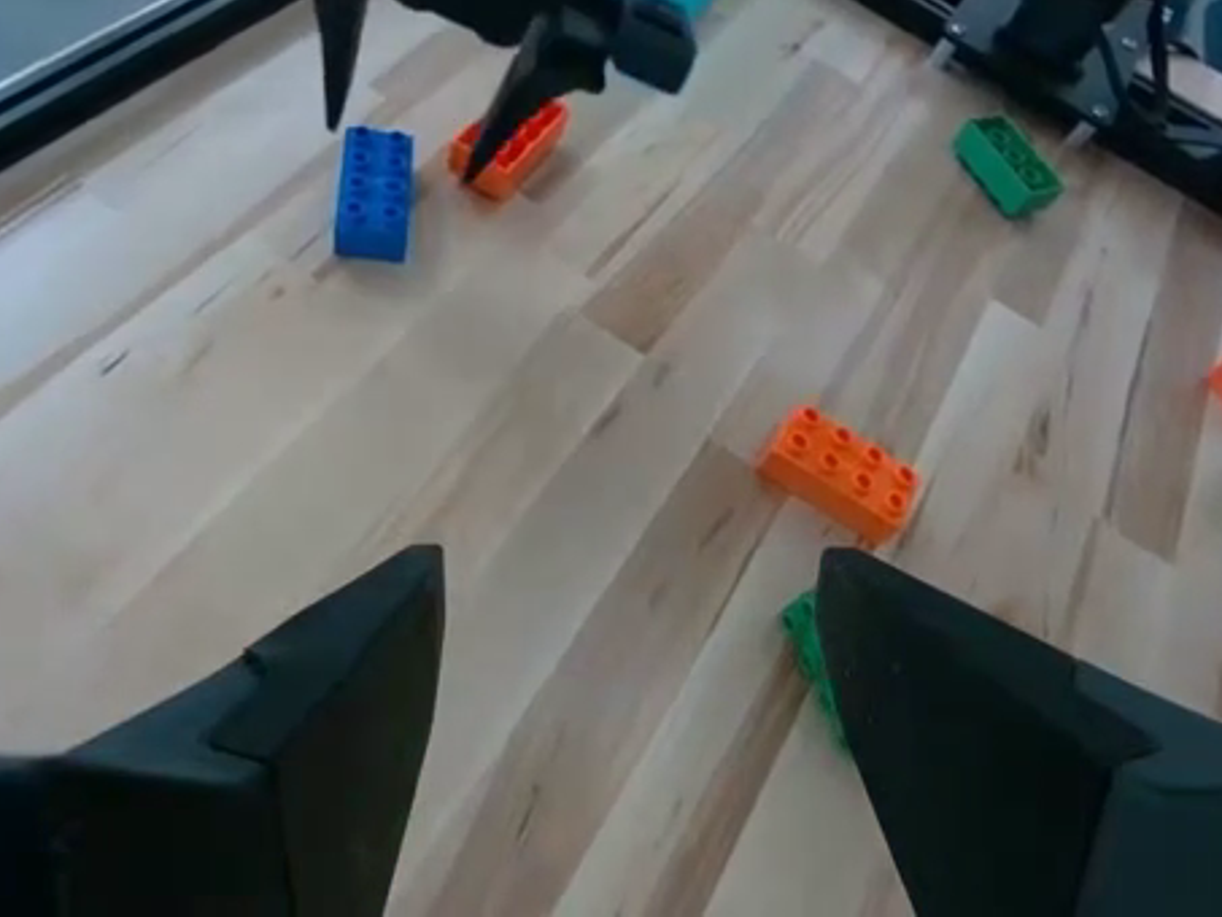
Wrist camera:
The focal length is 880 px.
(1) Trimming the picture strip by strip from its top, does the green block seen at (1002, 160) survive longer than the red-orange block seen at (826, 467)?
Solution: no
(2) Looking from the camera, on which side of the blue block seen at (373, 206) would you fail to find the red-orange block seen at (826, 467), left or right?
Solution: left
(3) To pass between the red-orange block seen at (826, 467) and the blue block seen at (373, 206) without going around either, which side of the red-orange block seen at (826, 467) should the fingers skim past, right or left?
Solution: left
